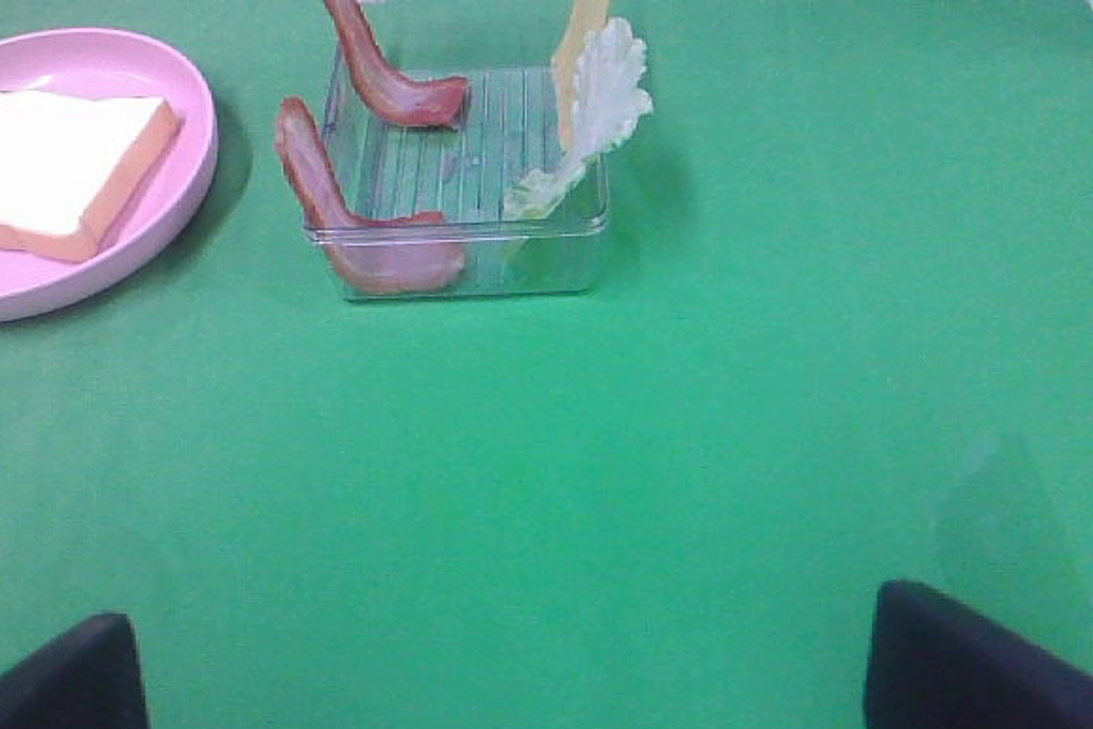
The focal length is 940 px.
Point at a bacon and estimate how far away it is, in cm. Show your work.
Pixel: (406, 102)
Opposite edges: (340, 38), (454, 119)
Size in the image = √((454 - 340)² + (119 - 38)²) = 140 px
Actual size ≈ 6.9 cm
Distance from the camera = focal length · actual size / size in the image = 940 · 6.9 / 140 = 46.3 cm
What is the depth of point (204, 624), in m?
0.36
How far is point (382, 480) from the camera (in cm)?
38.6
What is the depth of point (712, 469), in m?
0.38
